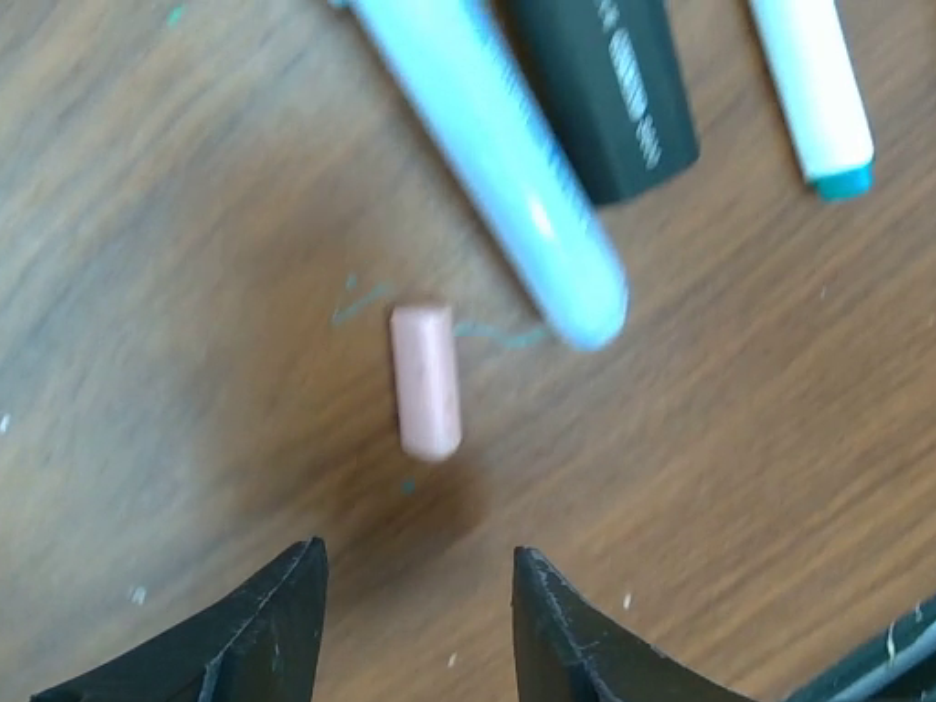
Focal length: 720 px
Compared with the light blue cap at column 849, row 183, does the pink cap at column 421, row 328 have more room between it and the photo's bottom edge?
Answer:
no
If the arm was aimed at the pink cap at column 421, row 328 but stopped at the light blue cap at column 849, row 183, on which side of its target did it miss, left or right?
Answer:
right
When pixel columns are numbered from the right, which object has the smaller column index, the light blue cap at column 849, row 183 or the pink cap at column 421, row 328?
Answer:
the light blue cap
